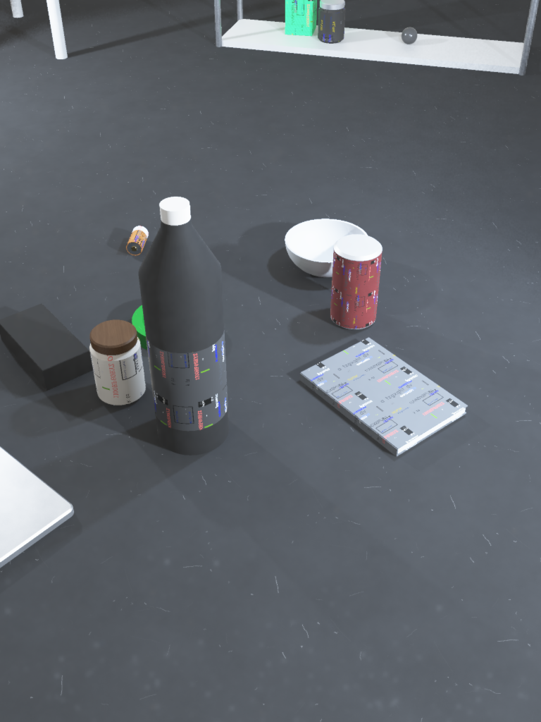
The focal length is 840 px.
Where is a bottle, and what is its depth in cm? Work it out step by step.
Pixel: (184, 334)
Edge pixels: (145, 330), (223, 321)
Apparent span = √((223 − 145)² + (330 − 321)²) = 79 px
Real span ≈ 8.5 cm
Distance = focal length × real span / apparent span = 840 × 8.5 / 79 = 90.4 cm
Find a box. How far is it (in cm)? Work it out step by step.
Pixel: (45, 346)
Edge pixels: (24, 364), (65, 327)
Apparent span = √((65 − 24)² + (364 − 327)²) = 55 px
Real span ≈ 7.5 cm
Distance = focal length × real span / apparent span = 840 × 7.5 / 55 = 114.5 cm
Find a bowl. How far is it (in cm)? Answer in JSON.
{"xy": [317, 244], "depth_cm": 135.4}
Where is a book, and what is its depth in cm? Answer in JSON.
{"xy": [383, 395], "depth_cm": 106.7}
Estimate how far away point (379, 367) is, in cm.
111.1
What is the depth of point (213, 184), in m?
1.548
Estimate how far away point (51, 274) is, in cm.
131.3
